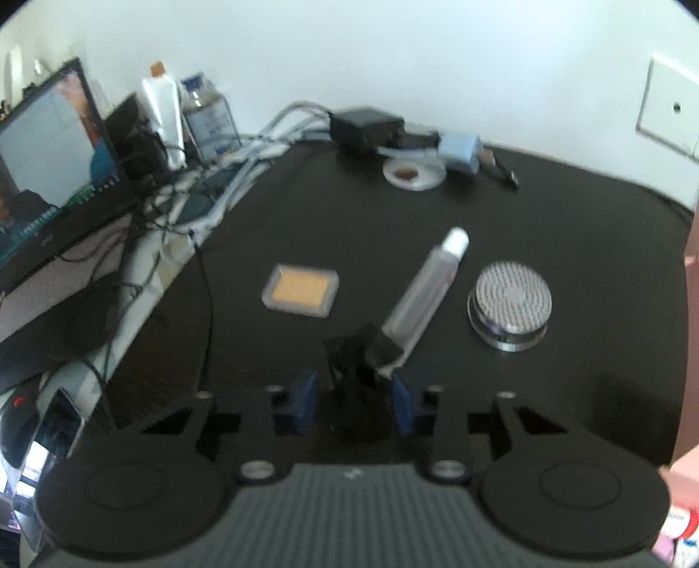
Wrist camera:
(1) Which is the more distant of the spot at (569, 366) and the spot at (185, 240)?
Solution: spot at (185, 240)
(2) Next, the distance between the dark wood-grain desk at (568, 227) and the spot at (410, 419). Give it in m. Digits only.
Solution: 0.232
(3) What's the z-distance of the spot at (478, 158) from the camera? Give it in m. Digits only.
Solution: 0.255
(4) the depth at the dark wood-grain desk at (568, 227)? Give it in m. Digits only.
Solution: 0.221
(5) Measure the straight-line distance from the spot at (375, 203) to the spot at (499, 73). Give it in m. Digits only.
Solution: 0.206
(6) camera to the spot at (499, 73) distance pls
Give it in m. Digits only.
Solution: 0.252
(7) Give me the depth of the spot at (410, 419). Give it in m. Digits only.
Solution: 0.085
